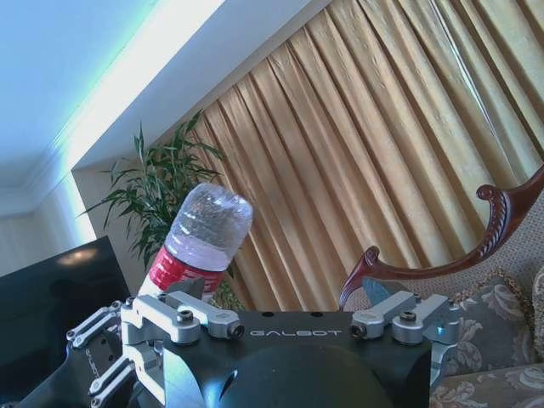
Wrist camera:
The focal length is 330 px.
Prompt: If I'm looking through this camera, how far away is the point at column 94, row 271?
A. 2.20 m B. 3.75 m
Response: A

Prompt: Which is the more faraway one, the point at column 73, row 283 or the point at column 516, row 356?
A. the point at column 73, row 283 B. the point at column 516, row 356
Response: A

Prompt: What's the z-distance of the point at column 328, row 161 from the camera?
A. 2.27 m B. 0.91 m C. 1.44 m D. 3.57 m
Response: A

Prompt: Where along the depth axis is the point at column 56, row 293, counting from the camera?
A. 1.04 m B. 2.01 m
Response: B

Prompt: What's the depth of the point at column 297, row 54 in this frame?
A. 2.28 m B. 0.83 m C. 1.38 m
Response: A

